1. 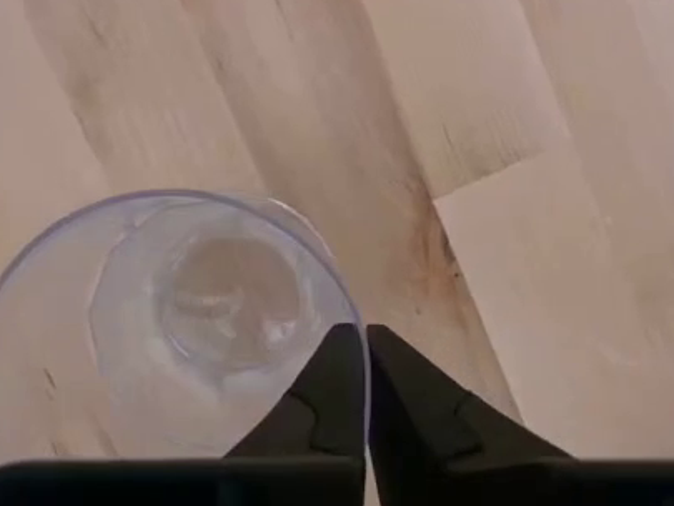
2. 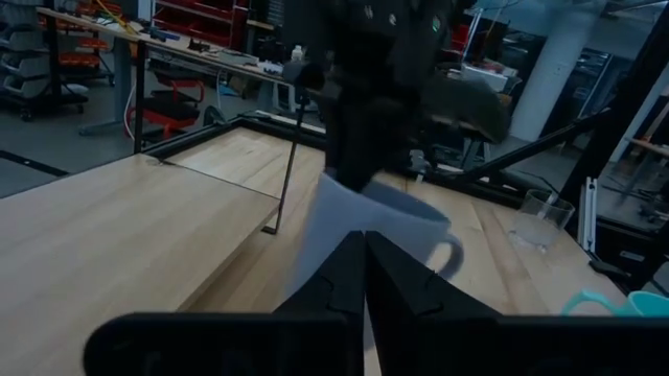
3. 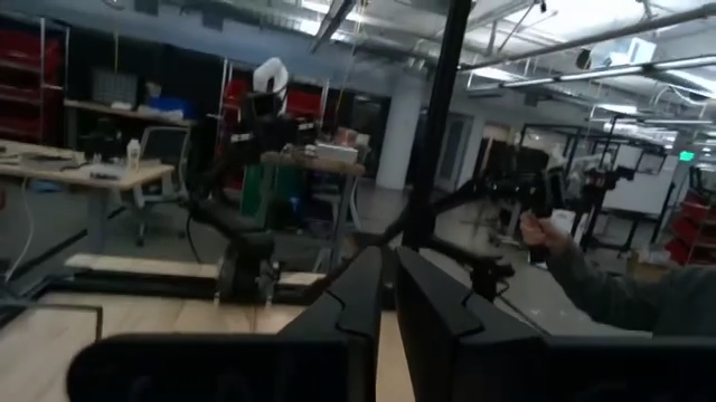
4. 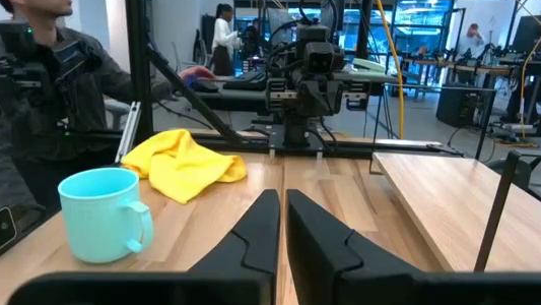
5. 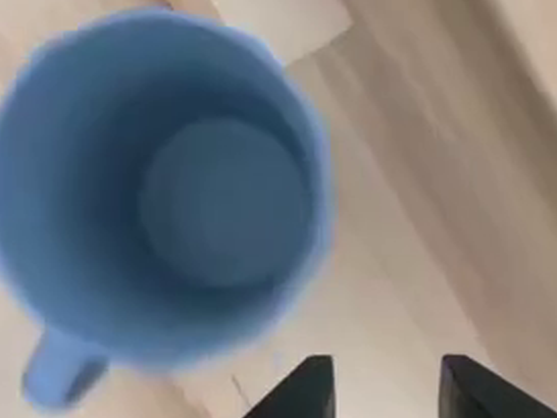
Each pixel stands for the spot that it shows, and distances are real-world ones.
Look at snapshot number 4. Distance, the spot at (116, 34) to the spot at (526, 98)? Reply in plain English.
Looks like 222.4 inches.
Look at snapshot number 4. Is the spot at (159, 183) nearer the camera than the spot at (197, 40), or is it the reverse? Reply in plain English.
The spot at (159, 183) is the nearer one.
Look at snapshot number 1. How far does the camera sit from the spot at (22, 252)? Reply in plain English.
The depth is 6.8 inches.
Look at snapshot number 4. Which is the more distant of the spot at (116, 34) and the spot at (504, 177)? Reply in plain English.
Probably the spot at (116, 34).
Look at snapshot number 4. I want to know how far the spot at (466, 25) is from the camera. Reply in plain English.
It's about 187.0 inches away.
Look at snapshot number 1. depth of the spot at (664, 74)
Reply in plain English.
Approximately 6.3 inches.
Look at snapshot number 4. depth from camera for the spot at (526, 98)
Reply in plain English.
I'd estimate 154.8 inches.
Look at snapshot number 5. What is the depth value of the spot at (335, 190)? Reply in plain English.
Looks like 10.2 inches.
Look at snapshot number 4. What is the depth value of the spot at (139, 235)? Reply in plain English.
Somewhere near 14.2 inches.
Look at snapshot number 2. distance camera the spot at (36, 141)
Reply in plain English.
Its depth is about 83.7 inches.
